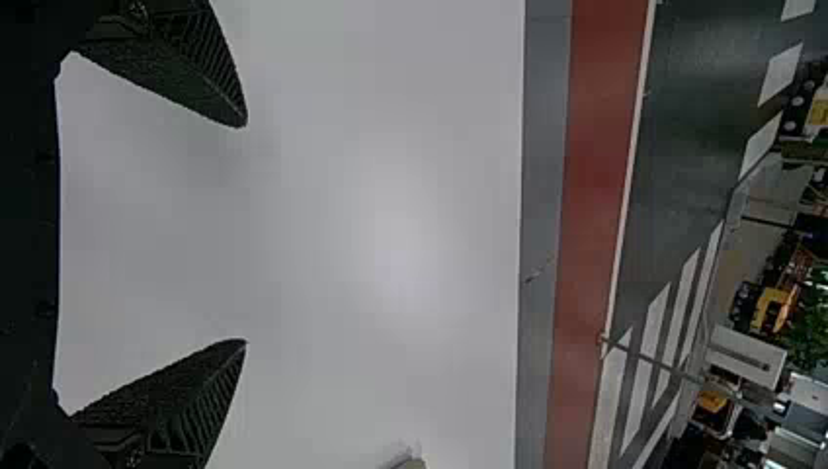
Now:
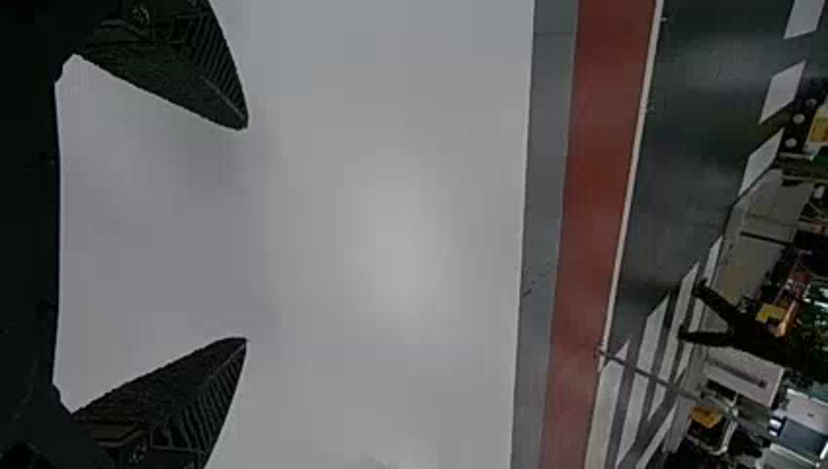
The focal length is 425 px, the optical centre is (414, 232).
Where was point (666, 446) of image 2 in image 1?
[671, 432]
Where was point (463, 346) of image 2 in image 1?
[463, 322]
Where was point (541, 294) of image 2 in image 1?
[543, 282]
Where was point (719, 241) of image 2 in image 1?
[720, 226]
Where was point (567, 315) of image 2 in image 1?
[569, 303]
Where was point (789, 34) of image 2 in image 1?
[786, 15]
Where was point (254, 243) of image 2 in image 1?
[243, 208]
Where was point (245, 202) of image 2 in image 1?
[232, 165]
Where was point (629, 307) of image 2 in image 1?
[631, 296]
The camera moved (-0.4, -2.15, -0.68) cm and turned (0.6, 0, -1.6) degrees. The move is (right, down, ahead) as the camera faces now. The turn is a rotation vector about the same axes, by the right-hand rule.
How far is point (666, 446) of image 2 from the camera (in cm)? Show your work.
Match in image 1: (671, 432)
Lens distortion: small
With the camera's turn undone = (671, 432) rotated by (-0.6, 0, 1.6) degrees = (667, 445)
Disparity in x = 667 - 666 = 1 px, too small to triangulate
Depth ≈ 729.7 cm
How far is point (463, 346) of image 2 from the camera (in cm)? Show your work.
Match in image 1: (463, 322)
Lens distortion: small
With the camera's turn undone = (463, 322) rotated by (-0.6, 0, 1.6) degrees = (461, 328)
Disparity in y = 328 - 346 = -18 px
Pixels from centre = 328 - 232 = 96 px
Depth = (focal length × move down - pixels from centre × move ahead) / disparity = (425 × (-2.15) - 96 × (-0.68)) / (-18) = (-913.75 - (-65.28)) / (-18) = -848.47 / (-18) = 47.1 cm
